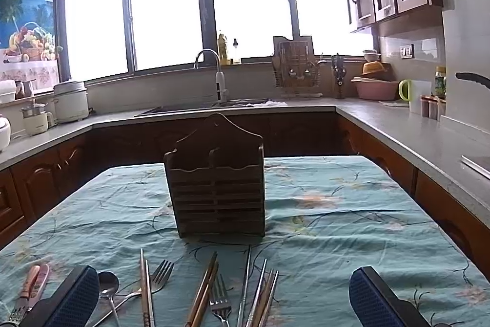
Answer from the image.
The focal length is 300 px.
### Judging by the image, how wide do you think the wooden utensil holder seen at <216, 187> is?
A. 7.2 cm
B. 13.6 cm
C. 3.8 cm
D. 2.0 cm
B.

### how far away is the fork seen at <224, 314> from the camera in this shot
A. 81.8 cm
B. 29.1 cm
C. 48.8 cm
B.

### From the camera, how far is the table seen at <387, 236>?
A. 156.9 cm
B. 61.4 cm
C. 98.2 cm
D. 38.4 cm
D.

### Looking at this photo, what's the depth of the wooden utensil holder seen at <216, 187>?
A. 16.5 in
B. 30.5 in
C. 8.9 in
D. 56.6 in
A.

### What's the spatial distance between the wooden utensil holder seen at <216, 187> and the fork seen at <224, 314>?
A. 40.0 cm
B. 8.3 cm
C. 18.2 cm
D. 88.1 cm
C.

